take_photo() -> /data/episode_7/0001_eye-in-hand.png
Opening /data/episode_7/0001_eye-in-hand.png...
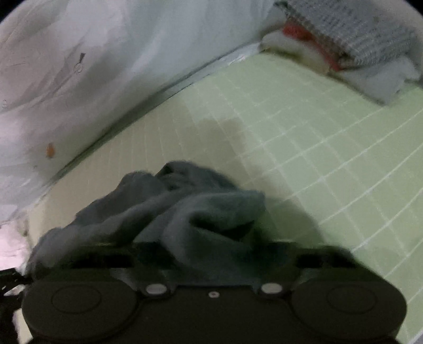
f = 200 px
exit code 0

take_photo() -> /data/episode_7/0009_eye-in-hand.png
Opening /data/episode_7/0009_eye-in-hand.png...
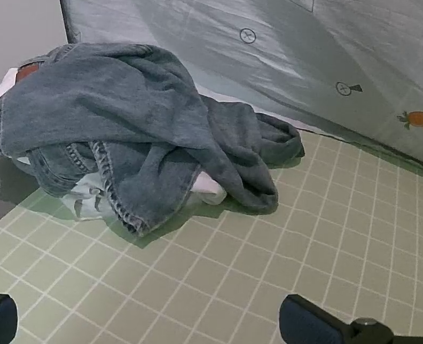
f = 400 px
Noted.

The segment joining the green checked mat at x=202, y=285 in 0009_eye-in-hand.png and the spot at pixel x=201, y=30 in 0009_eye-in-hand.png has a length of 48.4 centimeters.
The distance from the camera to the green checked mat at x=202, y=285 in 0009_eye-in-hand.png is 41.0 centimeters.
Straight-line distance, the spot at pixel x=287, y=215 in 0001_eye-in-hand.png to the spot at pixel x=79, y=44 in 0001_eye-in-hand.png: 57.1 centimeters.
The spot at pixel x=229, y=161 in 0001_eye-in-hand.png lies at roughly 28.8 centimeters from the camera.
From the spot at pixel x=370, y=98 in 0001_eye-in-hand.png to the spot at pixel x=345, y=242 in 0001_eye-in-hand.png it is 25.1 centimeters.
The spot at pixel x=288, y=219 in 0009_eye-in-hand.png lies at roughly 51.5 centimeters from the camera.
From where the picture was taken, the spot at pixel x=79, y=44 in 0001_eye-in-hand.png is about 30.4 centimeters away.
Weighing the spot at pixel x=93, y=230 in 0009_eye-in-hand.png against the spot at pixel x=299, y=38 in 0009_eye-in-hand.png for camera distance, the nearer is the spot at pixel x=93, y=230 in 0009_eye-in-hand.png.
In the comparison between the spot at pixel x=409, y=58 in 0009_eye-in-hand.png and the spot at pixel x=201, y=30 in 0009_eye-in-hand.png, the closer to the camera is the spot at pixel x=409, y=58 in 0009_eye-in-hand.png.
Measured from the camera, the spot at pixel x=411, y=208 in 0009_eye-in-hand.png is 56.4 centimeters away.
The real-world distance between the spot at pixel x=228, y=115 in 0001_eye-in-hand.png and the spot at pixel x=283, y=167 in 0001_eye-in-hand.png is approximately 15.8 centimeters.
